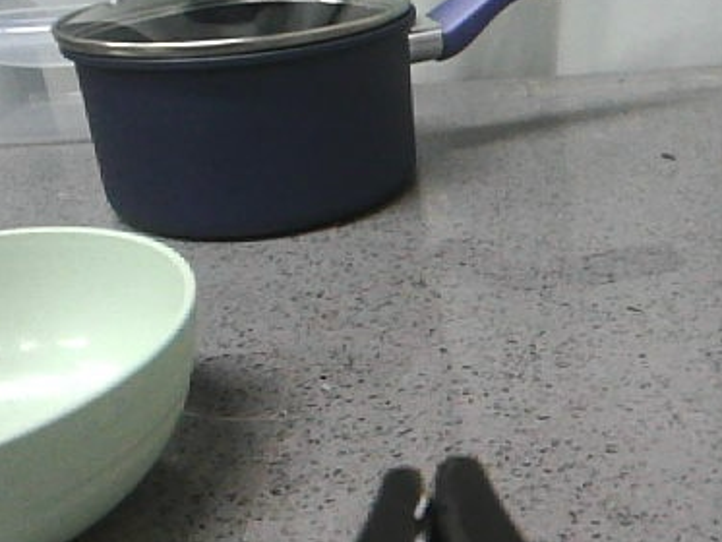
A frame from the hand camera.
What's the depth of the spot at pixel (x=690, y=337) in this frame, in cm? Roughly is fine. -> I'd say 32 cm.
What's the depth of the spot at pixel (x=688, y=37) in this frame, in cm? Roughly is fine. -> I'd say 65 cm.
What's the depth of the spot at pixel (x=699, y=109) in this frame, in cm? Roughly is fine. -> I'd say 56 cm.
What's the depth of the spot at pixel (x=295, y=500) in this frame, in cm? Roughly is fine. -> I'd say 26 cm.
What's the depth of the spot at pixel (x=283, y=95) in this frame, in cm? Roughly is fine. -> I'd say 41 cm.
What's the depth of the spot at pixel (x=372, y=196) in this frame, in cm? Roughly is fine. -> I'd say 45 cm.
